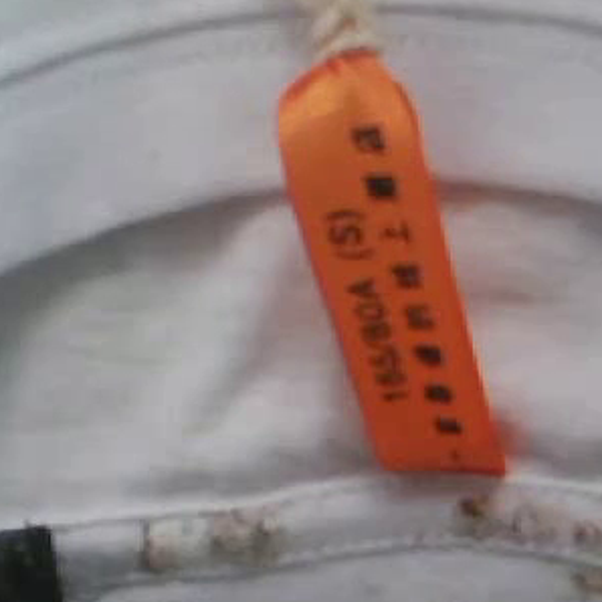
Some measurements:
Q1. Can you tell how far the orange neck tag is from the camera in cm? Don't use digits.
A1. Nine centimetres.

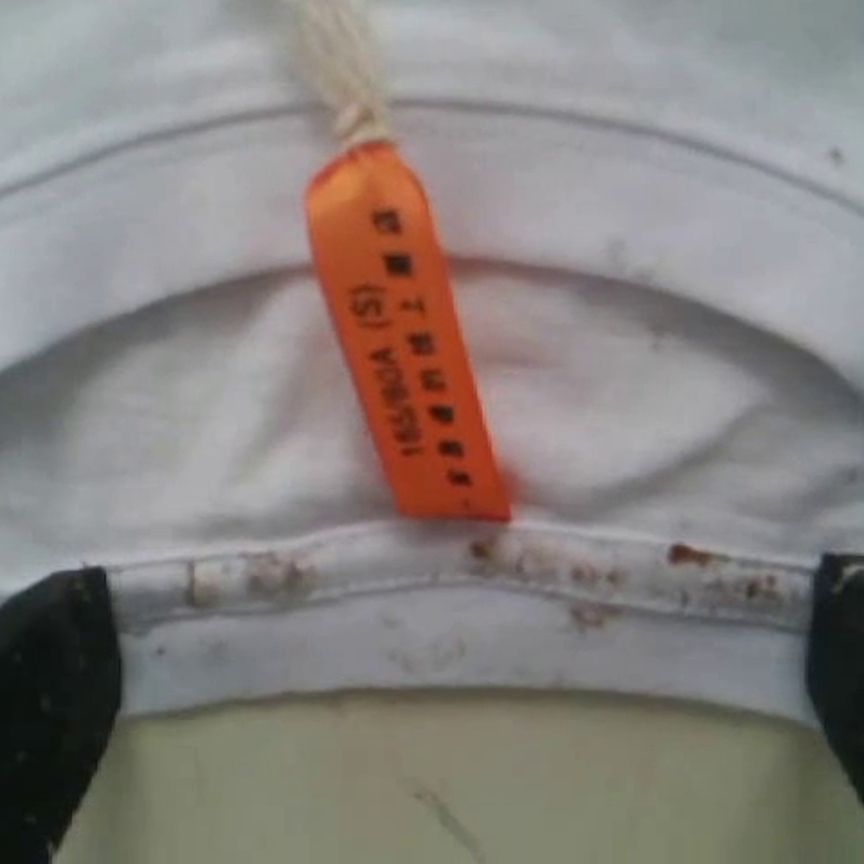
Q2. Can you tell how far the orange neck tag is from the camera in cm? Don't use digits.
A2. Nine centimetres.

